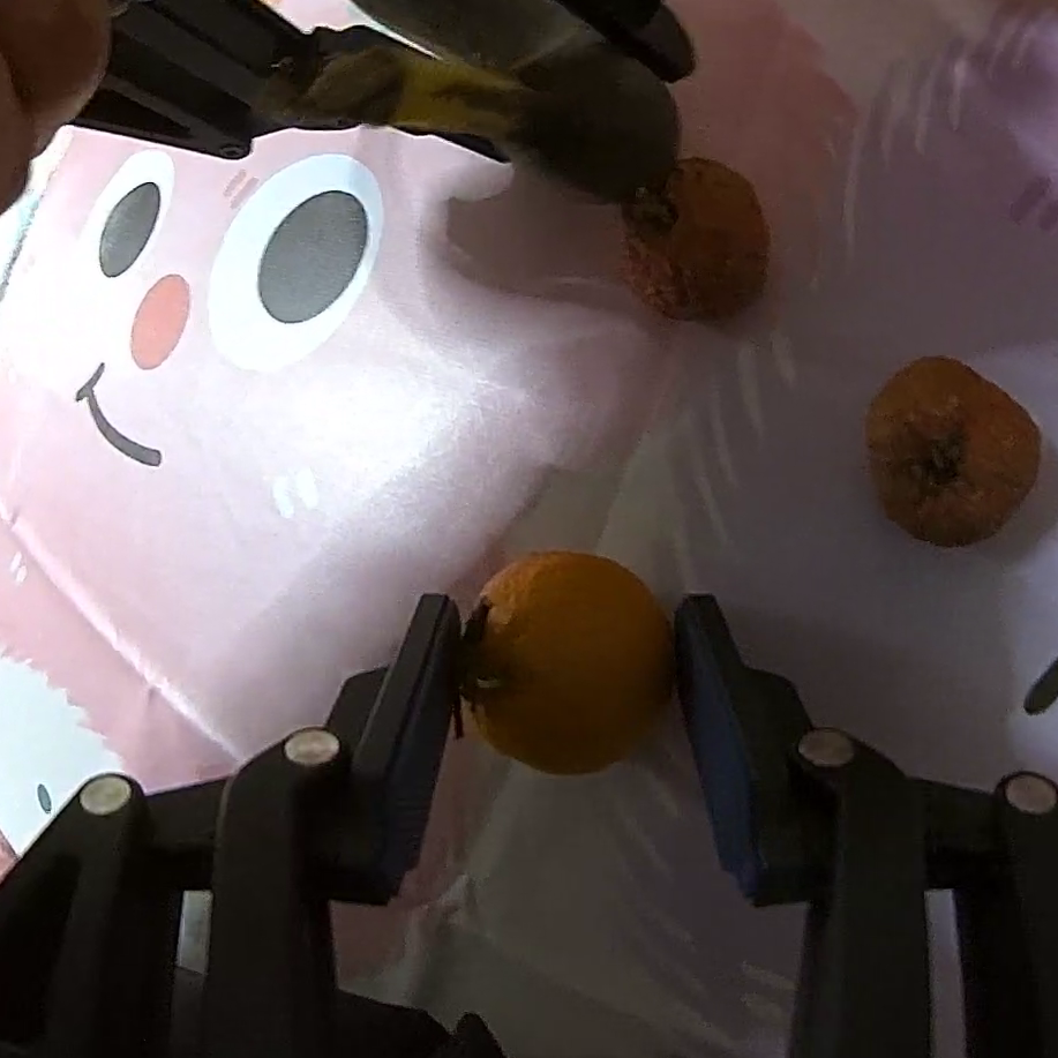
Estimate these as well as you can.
### Viewed upside down, would the orange fruit at pixel (565, 653) look lower in the photo than the small orange-brown fruit at pixel (957, 450)? Answer in JSON.
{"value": "no"}

### If the arm carries something sideways from the orange fruit at pixel (565, 653) to the small orange-brown fruit at pixel (957, 450), which direction does it move across the picture, left or right? Answer in JSON.
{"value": "right"}

### Suppose the picture is shown in a mirror. Does the small orange-brown fruit at pixel (957, 450) then appear on the left? Answer in JSON.
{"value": "yes"}

